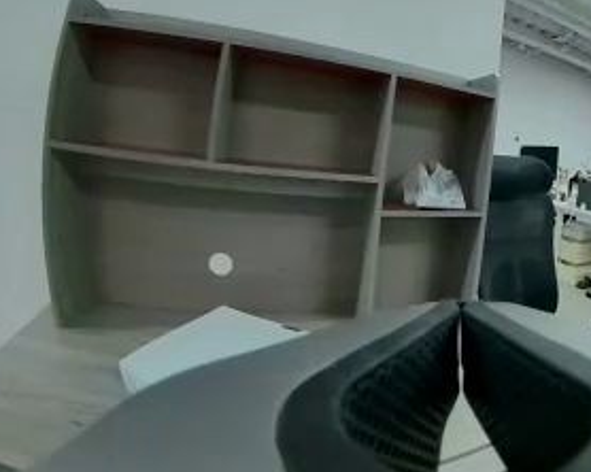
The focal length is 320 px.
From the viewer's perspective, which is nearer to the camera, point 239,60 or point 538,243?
point 239,60

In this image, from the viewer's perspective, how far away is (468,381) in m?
0.103

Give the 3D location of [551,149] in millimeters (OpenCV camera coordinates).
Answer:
(2517, -781, 2438)

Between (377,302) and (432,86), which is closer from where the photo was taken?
(432,86)

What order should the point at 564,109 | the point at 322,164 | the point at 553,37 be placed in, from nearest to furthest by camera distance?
the point at 322,164, the point at 553,37, the point at 564,109

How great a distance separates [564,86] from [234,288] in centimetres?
452.6

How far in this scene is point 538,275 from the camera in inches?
40.14

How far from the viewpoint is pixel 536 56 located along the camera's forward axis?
2758mm

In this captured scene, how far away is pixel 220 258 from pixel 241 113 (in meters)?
0.314

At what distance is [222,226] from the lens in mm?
755

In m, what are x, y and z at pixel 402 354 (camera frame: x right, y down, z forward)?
(0.027, 0.034, 0.087)

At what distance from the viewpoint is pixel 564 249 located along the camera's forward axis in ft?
7.753

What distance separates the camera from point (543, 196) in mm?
1003

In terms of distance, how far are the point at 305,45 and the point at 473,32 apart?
0.450 m

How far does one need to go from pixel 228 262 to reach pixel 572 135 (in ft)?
14.866

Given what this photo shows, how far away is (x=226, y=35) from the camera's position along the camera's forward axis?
1.751 feet

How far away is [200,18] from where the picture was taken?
0.628 m

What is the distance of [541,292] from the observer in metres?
1.021

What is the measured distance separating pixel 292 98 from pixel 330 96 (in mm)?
84

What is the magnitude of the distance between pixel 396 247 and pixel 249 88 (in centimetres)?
49.8

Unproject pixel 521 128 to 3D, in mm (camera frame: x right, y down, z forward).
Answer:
(2642, -1226, 3028)

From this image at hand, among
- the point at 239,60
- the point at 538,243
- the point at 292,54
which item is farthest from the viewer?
the point at 538,243

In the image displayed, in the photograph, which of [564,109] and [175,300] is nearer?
[175,300]
